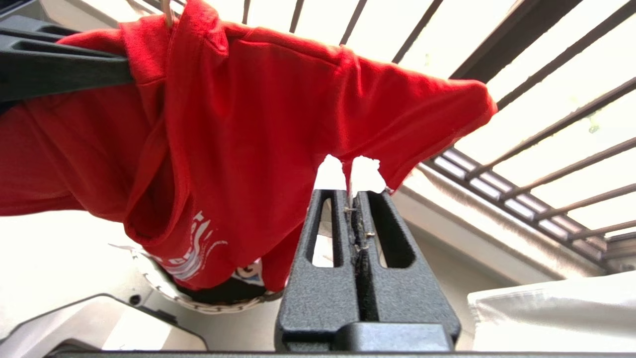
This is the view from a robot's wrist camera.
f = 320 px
**Question:** Depth of the spot at (423,202) from the viewer?
**Answer:** roughly 0.988 m

**Question:** What's the z-distance of the spot at (596,249) from the camera?
**Answer:** roughly 0.899 m

**Question:** So how far away from us is the spot at (608,164) in this picture?
**Answer:** roughly 0.762 m

**Question:** Report the point-to-point distance between the spot at (544,131) and the spot at (558,237).
**Answer:** roughly 0.356 m

**Question:** I'd like the distance from the camera to the spot at (551,249).
**Answer:** roughly 0.923 m

**Question:** distance from the spot at (608,164) to the spot at (596,249)?
**Answer:** roughly 0.288 m

**Question:** Please compare the spot at (558,237) and the spot at (552,326) and say which is nearer to the camera.
**Answer:** the spot at (552,326)

